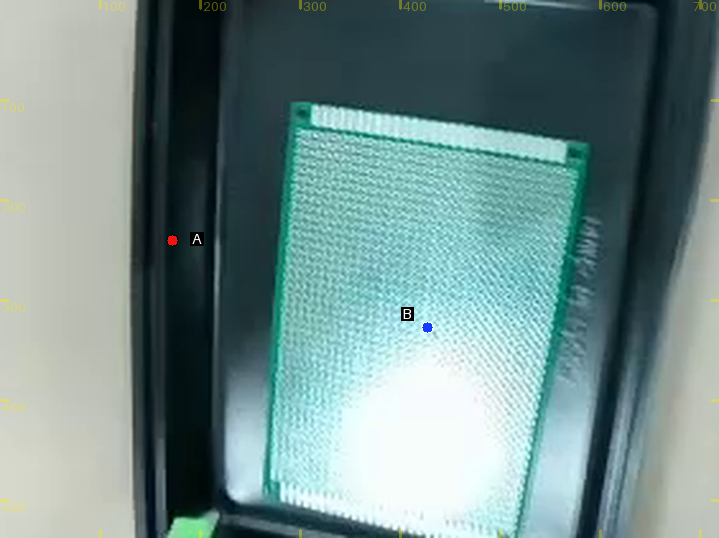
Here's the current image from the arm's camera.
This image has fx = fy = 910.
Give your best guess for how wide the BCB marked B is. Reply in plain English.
To grasp the BCB marked B, the gripper must open about 8.1 centimetres.
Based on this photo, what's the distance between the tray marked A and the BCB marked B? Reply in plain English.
The actual distance between the tray marked A and the BCB marked B is close to 7.3 centimetres.
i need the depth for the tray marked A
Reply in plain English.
The image puts the tray marked A at a depth of 23.4 centimetres.
